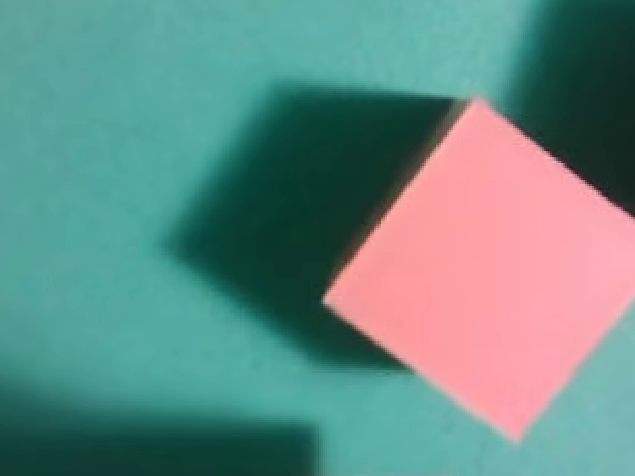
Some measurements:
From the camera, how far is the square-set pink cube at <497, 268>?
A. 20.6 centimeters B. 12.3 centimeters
B. 12.3 centimeters
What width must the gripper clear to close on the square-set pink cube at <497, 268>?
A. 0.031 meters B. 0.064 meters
A. 0.031 meters
